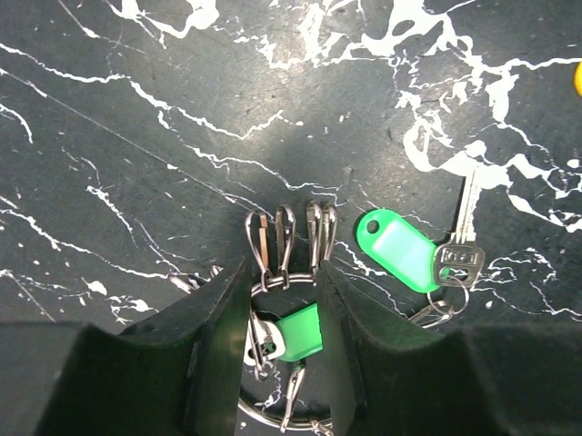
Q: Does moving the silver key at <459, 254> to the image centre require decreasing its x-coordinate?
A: yes
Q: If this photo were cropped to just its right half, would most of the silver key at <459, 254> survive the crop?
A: yes
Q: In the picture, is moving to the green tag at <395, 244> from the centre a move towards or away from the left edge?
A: away from
